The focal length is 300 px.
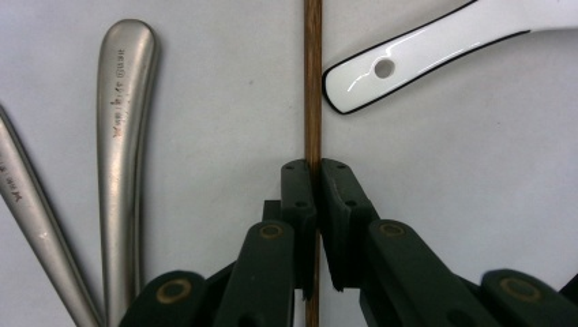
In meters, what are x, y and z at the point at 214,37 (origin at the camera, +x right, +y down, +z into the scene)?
(-0.026, -0.045, 0.105)

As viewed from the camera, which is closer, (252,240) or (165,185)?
(252,240)

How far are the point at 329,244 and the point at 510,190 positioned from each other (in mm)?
84

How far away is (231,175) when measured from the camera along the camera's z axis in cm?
10.9

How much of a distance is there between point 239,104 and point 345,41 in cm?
4.5

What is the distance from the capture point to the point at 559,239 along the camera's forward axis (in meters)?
0.117

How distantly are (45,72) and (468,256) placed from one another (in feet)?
0.563

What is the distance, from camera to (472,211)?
0.375 feet

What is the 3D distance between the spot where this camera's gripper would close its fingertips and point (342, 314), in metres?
0.052

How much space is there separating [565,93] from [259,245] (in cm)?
13.0

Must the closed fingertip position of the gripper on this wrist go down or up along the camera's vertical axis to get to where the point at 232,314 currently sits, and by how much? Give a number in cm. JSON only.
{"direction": "down", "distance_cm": 1.6}

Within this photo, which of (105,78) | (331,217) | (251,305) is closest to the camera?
(251,305)

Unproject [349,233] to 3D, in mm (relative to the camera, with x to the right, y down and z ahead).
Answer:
(15, 17, 71)

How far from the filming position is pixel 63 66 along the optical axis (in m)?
0.104

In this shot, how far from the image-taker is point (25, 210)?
104mm

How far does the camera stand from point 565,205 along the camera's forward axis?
4.56 inches

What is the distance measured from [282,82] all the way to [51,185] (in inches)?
3.64

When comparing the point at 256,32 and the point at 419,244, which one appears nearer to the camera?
the point at 419,244

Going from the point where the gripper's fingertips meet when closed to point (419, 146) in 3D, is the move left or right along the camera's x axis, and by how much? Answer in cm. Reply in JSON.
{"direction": "right", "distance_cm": 4.0}

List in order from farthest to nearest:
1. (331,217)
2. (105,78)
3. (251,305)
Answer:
(105,78), (331,217), (251,305)

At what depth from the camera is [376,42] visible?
0.108 meters

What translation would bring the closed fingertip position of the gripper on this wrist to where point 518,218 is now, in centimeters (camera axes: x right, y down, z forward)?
(8.1, 1.4, 0.2)

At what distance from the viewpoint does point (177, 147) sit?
0.108 metres

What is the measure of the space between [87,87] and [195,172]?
48mm

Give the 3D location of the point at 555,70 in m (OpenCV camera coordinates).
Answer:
(0.101, -0.036, 0.111)

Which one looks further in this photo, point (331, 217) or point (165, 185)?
point (165, 185)

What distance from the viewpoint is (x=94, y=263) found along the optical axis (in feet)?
0.362
